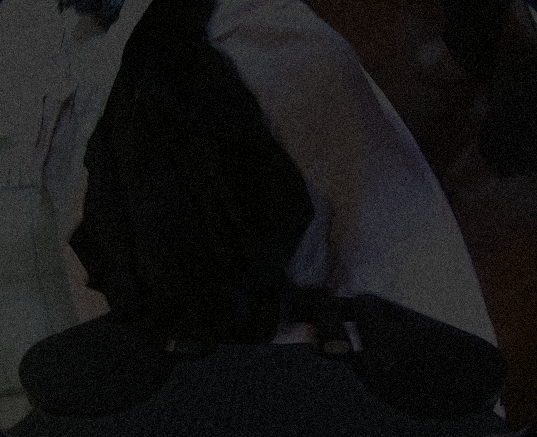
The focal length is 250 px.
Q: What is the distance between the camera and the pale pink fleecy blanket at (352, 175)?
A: ~136 mm
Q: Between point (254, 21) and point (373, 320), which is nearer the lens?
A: Point (373, 320)
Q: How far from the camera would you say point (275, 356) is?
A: ~56 mm
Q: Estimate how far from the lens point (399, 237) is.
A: ~127 mm
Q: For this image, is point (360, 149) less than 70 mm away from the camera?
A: Nope
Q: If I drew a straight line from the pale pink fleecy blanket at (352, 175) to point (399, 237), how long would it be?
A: ~46 mm
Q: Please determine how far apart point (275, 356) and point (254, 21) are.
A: ~238 mm
